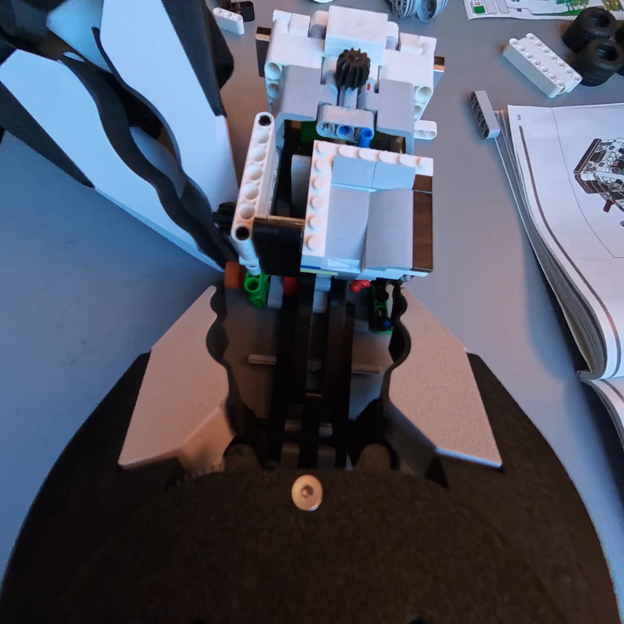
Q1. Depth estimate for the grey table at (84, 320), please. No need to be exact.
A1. The depth of the grey table at (84, 320) is 145mm.

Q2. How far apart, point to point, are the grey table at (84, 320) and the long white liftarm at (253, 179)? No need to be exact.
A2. The Euclidean distance from the grey table at (84, 320) to the long white liftarm at (253, 179) measures 126mm.

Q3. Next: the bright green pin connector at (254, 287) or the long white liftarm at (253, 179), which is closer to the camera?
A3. Of the two, the bright green pin connector at (254, 287) and the long white liftarm at (253, 179), the one nearest the camera is the long white liftarm.

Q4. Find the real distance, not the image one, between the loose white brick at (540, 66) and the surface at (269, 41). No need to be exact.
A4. In the real scene, the loose white brick at (540, 66) and the surface at (269, 41) are separated by 219mm, point to point.

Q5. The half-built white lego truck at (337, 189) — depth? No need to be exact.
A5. The distance from the camera to the half-built white lego truck at (337, 189) is 101mm.

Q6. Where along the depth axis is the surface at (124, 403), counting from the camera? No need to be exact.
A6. The surface at (124, 403) lies at roughly 71mm from the camera.

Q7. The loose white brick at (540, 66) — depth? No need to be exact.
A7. The camera depth at the loose white brick at (540, 66) is 196mm.

